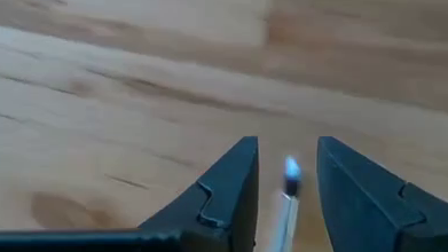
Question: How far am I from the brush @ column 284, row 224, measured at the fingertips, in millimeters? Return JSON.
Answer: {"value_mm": 34}

